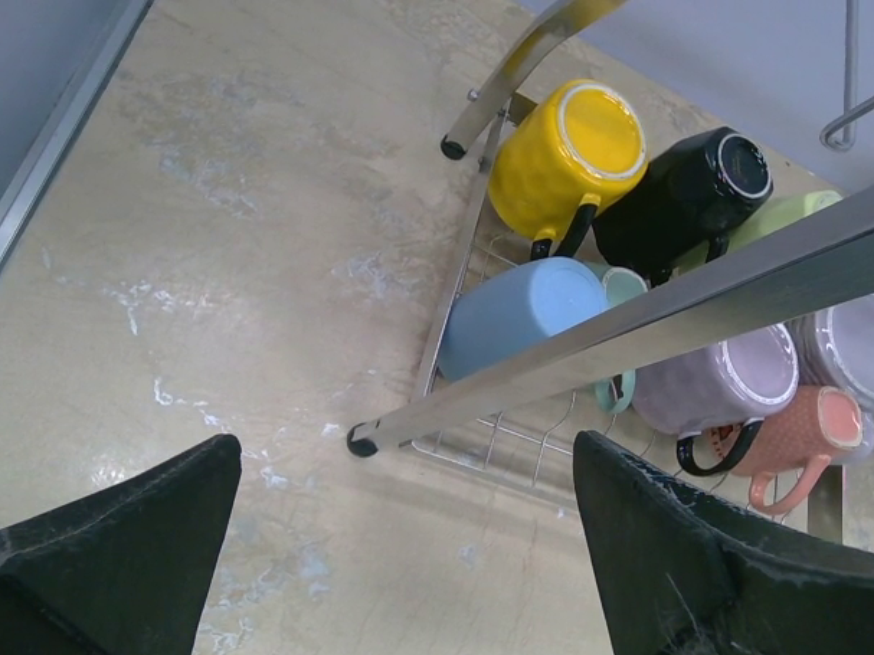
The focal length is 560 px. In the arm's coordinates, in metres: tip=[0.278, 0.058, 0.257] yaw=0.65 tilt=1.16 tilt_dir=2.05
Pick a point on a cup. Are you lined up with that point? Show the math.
Cup: pixel (818, 428)
Spot straight below the gripper: (285, 492)
Gap right in the picture ≈ 0.330 m
Gap up in the picture ≈ 0.039 m
Picture right, in the arm's axes = (cos(yaw), sin(yaw)) = (cos(0.65), sin(0.65)) = (0.796, 0.605)
Picture up, in the arm's axes = (-sin(yaw), cos(yaw)) = (-0.605, 0.796)
Move = gap right · picture right + gap up · picture up = 0.330 · (0.796, 0.605) + 0.039 · (-0.605, 0.796) = (0.239, 0.231) m
Goal = tip + move = (0.278, 0.058) + (0.239, 0.231) = (0.517, 0.289) m
Length of the move = √(0.239² + 0.231²) = 0.332 m
Lined up (within 0.02 m)? 0.332 ≥ 0.02, so no
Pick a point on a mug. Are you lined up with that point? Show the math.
Mug: pixel (575, 154)
Spot straight below the gripper: (285, 492)
Gap right in the picture ≈ 0.146 m
Gap up in the picture ≈ 0.202 m
Picture right, in the arm's axes = (cos(yaw), sin(yaw)) = (cos(0.65), sin(0.65)) = (0.796, 0.605)
Picture up, in the arm's axes = (-sin(yaw), cos(yaw)) = (-0.605, 0.796)
Move = gap right · picture right + gap up · picture up = 0.146 · (0.796, 0.605) + 0.202 · (-0.605, 0.796) = (-0.006, 0.249) m
Goal = tip + move = (0.278, 0.058) + (-0.006, 0.249) = (0.272, 0.307) m
Length of the move = √((-0.006)² + 0.249²) = 0.249 m
Lined up (within 0.02 m)? 0.249 ≥ 0.02, so no
